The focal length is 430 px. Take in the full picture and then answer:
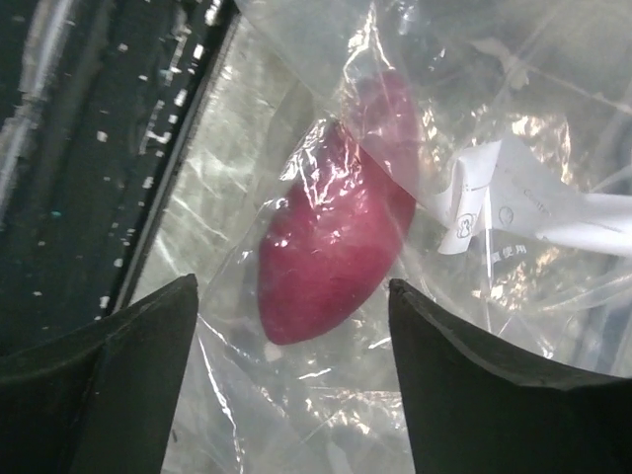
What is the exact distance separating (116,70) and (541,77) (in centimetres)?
19.8

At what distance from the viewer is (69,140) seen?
195 millimetres

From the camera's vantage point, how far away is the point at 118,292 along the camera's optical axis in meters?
0.20

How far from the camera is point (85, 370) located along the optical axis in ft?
0.25

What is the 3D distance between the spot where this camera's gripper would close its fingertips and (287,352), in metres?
0.07

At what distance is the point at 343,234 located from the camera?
0.17 meters

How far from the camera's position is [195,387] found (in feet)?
0.69

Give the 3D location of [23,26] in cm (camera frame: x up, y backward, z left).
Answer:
(9.4, -18.6, 13.1)

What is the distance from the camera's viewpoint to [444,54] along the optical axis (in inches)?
7.85

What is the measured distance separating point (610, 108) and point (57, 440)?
9.68 inches

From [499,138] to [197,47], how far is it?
5.76 inches

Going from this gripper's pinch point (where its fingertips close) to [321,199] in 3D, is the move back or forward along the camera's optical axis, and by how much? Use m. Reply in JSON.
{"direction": "forward", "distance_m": 0.019}

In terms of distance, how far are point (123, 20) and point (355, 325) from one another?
0.584 ft

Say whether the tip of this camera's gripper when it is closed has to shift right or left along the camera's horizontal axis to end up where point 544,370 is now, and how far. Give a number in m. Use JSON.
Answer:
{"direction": "right", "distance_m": 0.047}

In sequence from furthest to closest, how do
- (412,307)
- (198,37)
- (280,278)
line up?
1. (198,37)
2. (280,278)
3. (412,307)

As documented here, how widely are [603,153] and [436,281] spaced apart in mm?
100

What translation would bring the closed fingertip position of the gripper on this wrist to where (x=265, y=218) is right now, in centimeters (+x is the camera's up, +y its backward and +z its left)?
(2.7, -5.4, 1.5)

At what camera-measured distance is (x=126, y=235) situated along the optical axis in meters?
0.20

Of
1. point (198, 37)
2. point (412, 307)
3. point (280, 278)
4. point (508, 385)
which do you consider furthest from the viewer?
point (198, 37)

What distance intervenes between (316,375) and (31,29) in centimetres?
20.7

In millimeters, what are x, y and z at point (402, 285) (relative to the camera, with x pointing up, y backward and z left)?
(-15, -136, -27)

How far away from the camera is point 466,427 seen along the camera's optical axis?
0.254ft

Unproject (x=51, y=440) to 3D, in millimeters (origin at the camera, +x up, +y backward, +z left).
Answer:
(-32, -66, 42)

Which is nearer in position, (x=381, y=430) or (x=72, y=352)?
(x=72, y=352)

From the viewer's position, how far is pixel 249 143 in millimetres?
199

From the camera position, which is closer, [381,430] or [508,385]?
[508,385]

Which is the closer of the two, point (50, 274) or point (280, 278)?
point (280, 278)
